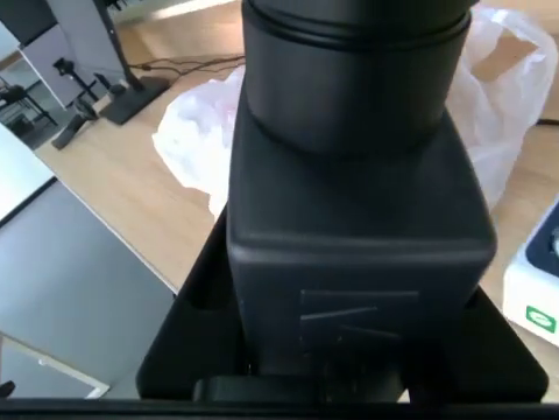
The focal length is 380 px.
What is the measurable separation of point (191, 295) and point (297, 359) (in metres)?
0.03

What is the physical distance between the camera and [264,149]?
0.07 meters

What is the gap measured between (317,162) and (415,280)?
0.080 ft

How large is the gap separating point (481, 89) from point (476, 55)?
0.157ft

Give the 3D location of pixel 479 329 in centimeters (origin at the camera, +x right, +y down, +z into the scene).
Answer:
(4.1, 2.4, 7.6)

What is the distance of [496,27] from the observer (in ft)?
1.08

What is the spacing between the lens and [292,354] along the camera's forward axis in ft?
0.25

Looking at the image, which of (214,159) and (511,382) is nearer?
(511,382)

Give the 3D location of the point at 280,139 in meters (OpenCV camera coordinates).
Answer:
(0.000, -0.012, 0.066)

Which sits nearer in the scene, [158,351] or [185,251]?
[158,351]

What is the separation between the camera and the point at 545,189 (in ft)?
1.02

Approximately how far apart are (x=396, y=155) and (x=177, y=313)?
2.08 inches

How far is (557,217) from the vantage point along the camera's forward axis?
215 millimetres

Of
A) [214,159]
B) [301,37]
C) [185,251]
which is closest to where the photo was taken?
[301,37]

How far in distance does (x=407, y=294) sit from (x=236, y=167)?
0.114 feet

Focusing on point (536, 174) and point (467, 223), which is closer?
point (467, 223)

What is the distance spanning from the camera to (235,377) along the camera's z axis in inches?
2.45

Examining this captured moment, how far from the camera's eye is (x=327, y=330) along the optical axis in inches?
2.74

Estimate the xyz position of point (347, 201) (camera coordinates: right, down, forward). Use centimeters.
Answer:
(1.1, -0.1, 5.9)

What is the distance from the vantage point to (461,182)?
6.1 centimetres

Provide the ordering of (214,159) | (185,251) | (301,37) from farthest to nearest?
(185,251) → (214,159) → (301,37)

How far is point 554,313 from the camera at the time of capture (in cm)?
20.5
